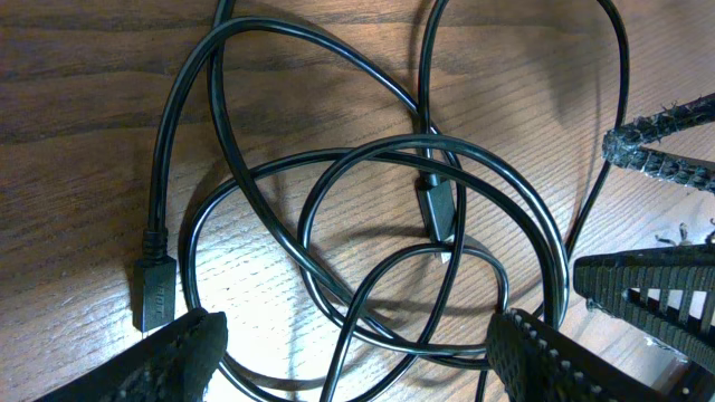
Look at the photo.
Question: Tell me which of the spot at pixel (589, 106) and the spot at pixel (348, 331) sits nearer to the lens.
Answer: That would be the spot at pixel (348, 331).

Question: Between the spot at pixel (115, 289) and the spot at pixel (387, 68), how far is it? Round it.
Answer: About 5 inches, straight-line.

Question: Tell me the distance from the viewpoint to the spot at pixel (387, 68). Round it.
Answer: Roughly 6 inches.

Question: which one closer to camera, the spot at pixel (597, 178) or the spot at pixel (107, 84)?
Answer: The spot at pixel (107, 84), it seems.

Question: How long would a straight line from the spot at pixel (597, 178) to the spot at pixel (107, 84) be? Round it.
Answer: It's about 11 inches.

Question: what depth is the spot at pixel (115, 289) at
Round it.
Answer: It's roughly 4 inches from the lens.

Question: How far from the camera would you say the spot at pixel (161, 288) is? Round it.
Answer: It's 4 inches away.

